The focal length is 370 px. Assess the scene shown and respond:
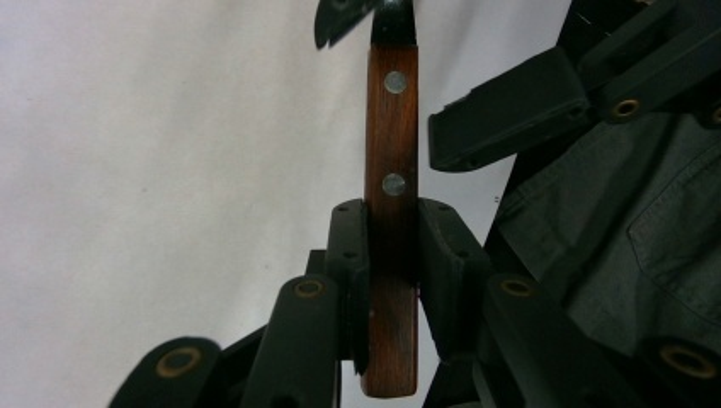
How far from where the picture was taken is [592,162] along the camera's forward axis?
0.232 meters

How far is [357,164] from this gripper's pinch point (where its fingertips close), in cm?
5.3

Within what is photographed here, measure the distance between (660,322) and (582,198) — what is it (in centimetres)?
8.6

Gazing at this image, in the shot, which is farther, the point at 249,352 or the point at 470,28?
the point at 470,28

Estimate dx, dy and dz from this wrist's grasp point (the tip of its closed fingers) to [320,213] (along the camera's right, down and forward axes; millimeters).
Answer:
(-26, -4, 43)

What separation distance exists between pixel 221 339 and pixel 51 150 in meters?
0.097

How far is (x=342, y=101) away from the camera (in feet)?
0.515

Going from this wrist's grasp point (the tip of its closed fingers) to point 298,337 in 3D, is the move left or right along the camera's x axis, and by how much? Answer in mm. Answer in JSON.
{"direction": "left", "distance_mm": 19}

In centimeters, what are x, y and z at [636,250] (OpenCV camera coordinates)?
(17.1, 2.9, 22.6)

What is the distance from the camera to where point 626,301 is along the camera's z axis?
22.6 centimetres

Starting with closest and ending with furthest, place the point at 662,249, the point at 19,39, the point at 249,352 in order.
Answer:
1. the point at 249,352
2. the point at 19,39
3. the point at 662,249

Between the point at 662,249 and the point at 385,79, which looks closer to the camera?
the point at 385,79

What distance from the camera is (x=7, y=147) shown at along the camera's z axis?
135 millimetres

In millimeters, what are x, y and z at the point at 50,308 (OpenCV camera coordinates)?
(-118, 40, 140)

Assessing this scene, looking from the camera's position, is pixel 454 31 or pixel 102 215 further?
pixel 454 31

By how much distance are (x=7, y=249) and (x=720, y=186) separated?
0.364 m

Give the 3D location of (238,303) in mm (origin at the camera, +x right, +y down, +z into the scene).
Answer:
(-50, 41, 152)

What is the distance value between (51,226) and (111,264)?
0.083 ft

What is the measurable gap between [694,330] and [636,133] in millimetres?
122

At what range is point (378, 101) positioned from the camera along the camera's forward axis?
85 millimetres

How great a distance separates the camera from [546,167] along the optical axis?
9.15 inches

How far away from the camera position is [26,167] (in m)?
0.137

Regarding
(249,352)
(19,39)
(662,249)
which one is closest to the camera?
(249,352)

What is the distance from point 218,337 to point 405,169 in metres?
0.113

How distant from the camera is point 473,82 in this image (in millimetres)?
167

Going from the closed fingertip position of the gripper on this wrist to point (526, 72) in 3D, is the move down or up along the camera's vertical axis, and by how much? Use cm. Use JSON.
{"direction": "up", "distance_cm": 4.3}

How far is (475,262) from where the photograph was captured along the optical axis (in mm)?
68
